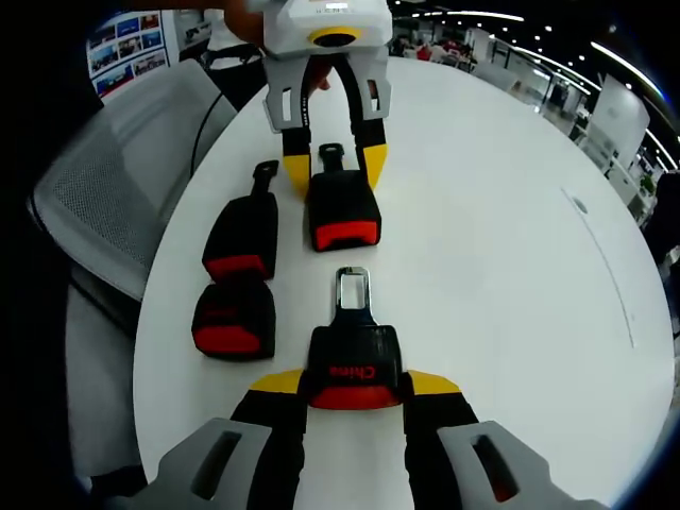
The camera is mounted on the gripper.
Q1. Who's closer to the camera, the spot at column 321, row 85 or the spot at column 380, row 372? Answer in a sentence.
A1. It's the spot at column 380, row 372.

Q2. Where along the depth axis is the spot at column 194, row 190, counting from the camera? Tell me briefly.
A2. 22.9 cm or so.

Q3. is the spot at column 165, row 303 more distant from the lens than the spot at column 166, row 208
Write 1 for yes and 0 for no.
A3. 0

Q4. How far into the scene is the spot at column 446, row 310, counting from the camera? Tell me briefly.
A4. Maybe 15.0 cm.

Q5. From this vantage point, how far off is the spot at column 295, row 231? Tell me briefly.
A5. 18.8 cm from the camera.

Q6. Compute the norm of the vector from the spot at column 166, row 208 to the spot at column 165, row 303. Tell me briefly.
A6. Just about 16.9 cm.

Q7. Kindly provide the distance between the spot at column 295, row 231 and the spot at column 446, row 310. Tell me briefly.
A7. roughly 13.7 cm

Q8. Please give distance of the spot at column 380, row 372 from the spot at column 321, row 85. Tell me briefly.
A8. Best guess: 25.4 cm.

